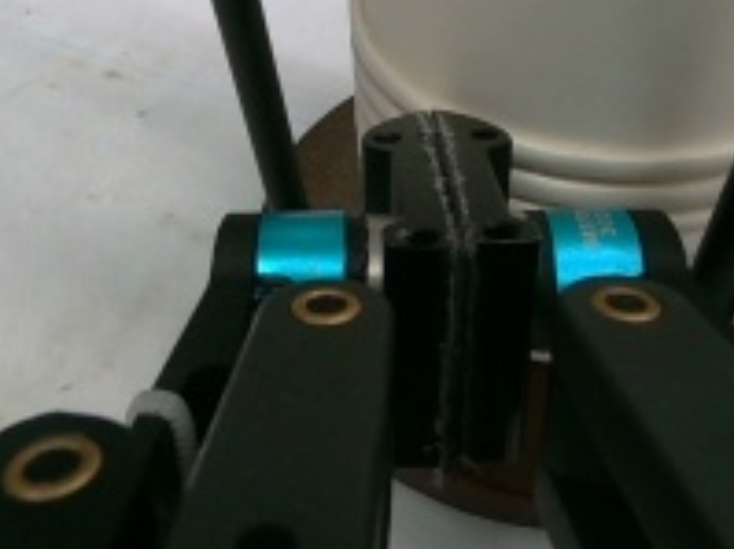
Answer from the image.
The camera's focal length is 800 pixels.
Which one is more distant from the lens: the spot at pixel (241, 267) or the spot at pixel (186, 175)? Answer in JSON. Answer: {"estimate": "spot at pixel (186, 175)"}
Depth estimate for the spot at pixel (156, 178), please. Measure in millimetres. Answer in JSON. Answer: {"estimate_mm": 176}
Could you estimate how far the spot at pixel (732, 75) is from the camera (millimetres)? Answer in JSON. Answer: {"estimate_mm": 90}
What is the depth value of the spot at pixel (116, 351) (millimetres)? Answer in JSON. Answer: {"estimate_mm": 147}
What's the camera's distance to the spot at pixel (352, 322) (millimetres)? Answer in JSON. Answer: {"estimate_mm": 67}
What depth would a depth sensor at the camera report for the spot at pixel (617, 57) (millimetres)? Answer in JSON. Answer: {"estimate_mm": 88}
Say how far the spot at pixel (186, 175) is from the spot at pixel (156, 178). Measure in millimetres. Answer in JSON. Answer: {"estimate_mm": 7}
